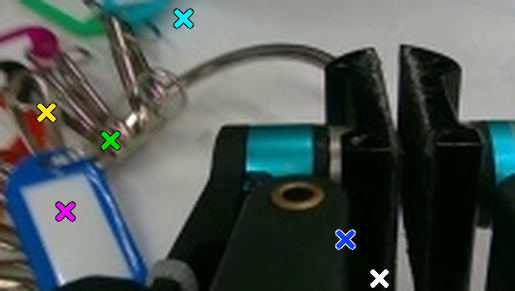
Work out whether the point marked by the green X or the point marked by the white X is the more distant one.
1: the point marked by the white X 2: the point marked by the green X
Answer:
2
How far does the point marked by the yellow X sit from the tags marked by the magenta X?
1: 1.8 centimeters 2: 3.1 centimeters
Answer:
2
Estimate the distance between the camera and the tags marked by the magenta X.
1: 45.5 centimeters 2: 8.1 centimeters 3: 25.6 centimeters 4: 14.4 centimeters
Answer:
4
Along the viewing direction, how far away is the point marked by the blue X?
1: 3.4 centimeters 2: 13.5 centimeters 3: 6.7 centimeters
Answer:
3
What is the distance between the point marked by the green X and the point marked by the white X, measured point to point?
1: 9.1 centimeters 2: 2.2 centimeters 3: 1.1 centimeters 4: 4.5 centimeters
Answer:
1
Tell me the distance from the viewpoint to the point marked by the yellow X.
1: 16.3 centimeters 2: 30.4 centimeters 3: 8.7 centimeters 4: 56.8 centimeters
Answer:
1
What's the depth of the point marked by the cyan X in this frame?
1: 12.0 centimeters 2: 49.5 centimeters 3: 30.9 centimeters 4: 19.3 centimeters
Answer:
4
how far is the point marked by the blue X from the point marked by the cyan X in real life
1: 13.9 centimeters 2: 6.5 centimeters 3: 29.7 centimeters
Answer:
1
